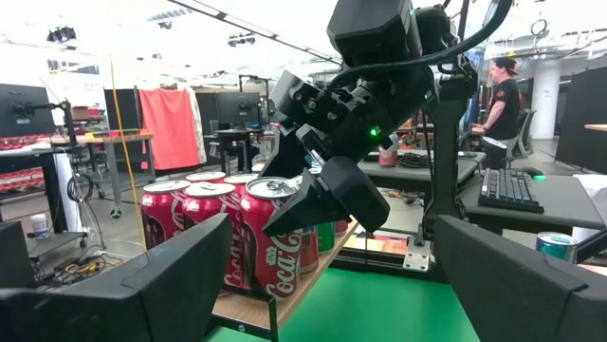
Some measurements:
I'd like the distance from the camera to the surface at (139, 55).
5.04 meters
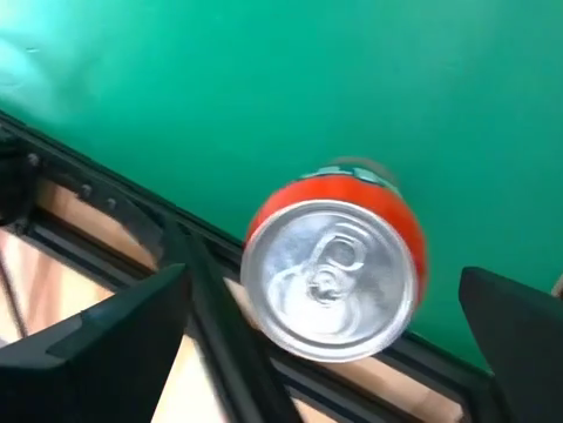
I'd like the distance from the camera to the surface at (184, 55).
0.24 meters
